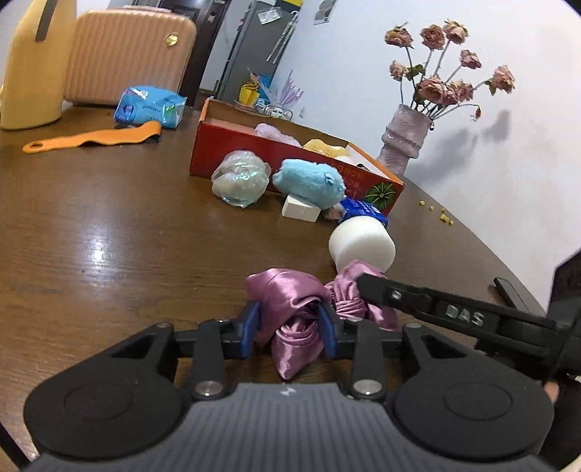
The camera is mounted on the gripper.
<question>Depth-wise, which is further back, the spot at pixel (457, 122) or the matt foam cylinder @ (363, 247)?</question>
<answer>the spot at pixel (457, 122)</answer>
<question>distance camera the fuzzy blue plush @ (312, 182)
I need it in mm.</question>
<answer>298mm</answer>
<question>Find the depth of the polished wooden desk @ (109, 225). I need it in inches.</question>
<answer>7.6in</answer>
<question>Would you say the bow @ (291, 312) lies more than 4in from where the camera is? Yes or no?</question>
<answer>yes</answer>
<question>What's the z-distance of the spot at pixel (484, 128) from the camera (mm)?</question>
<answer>681mm</answer>
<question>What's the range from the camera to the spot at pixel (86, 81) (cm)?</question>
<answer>38.7cm</answer>
